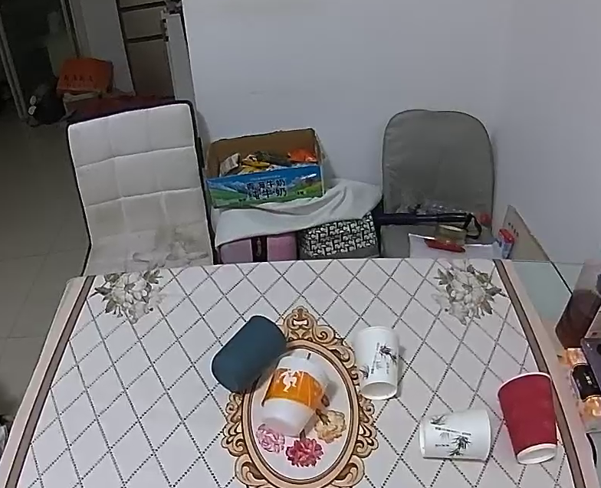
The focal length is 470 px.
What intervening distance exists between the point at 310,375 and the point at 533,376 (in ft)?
1.057

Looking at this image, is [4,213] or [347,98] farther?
[4,213]

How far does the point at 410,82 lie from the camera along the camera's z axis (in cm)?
143.4

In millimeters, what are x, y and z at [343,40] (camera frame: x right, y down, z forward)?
(143, -639, 1362)

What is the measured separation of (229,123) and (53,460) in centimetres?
120.4

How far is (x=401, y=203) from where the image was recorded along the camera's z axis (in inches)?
61.70

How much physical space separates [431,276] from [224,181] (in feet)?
2.366

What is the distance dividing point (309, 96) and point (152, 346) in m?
1.023

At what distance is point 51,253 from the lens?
7.285 feet

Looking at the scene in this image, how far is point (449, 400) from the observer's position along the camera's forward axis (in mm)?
651

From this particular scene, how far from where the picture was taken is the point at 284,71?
1420mm

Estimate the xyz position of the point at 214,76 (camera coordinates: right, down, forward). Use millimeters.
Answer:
(-254, -544, 1417)

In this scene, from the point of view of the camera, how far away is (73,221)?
2466 millimetres

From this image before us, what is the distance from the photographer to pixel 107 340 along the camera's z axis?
0.743 m

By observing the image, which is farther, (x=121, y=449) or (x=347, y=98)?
(x=347, y=98)

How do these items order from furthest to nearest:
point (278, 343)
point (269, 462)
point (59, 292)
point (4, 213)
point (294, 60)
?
point (4, 213) → point (59, 292) → point (294, 60) → point (278, 343) → point (269, 462)

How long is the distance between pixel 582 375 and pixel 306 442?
1.498ft

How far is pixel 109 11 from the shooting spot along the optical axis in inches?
139.21

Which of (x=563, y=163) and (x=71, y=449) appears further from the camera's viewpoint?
(x=563, y=163)

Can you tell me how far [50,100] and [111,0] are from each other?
1078 mm

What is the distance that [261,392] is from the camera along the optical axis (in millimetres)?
658

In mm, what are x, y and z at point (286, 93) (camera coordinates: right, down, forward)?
(-34, -491, 1461)

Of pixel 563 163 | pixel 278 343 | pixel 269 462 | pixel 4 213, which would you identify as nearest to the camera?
pixel 269 462
